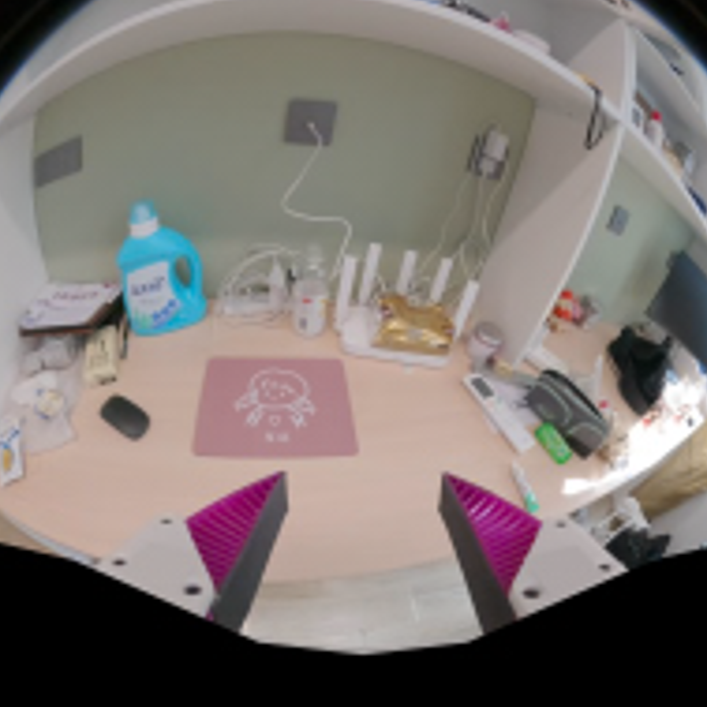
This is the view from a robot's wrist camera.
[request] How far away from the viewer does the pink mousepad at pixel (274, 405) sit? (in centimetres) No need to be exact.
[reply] ~53 cm
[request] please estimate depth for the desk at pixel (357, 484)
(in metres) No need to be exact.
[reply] ~0.46 m
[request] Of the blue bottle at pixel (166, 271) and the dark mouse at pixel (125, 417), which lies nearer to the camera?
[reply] the dark mouse
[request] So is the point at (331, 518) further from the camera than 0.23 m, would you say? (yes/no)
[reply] yes
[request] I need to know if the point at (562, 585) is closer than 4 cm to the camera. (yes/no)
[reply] no
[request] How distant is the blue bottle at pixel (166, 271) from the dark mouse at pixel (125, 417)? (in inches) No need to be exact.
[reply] ~11 in
